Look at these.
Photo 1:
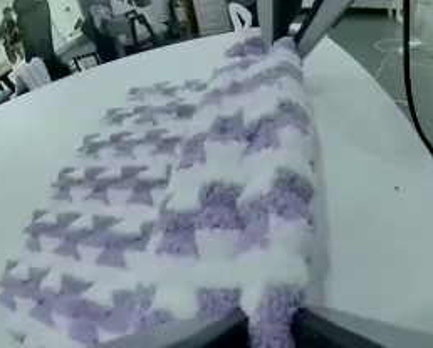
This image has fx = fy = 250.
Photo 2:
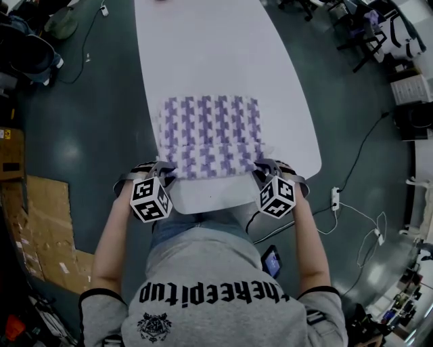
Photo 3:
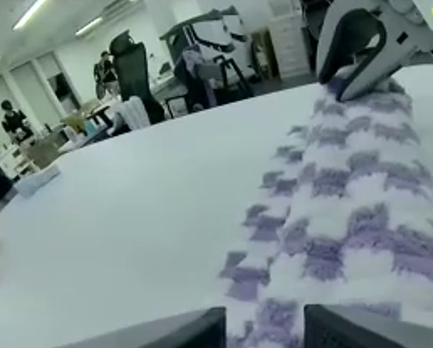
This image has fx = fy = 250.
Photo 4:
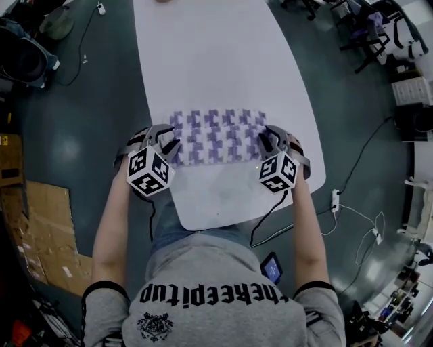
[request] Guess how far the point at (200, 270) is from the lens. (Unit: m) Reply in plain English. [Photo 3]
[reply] Looking through the camera, the point at (200, 270) is about 0.229m away.
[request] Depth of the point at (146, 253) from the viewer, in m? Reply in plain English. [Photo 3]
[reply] The point at (146, 253) lies at roughly 0.278m from the camera.
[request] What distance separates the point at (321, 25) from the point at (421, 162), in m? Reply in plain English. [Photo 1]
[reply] The real-world distance between the point at (321, 25) and the point at (421, 162) is approximately 0.165m.
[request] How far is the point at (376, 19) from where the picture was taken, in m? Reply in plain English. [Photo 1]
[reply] The camera depth at the point at (376, 19) is 3.191m.
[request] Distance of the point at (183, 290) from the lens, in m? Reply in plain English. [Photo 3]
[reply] The point at (183, 290) sits 0.218m from the camera.
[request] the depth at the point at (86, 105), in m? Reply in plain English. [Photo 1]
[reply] Seen from the camera, the point at (86, 105) lies at a depth of 0.422m.
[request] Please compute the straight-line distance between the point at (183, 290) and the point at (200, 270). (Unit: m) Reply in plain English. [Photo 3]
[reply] Between the point at (183, 290) and the point at (200, 270), the distance is 0.024m.
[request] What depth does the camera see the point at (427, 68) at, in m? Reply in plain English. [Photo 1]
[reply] From the look of it, the point at (427, 68) is 2.054m from the camera.
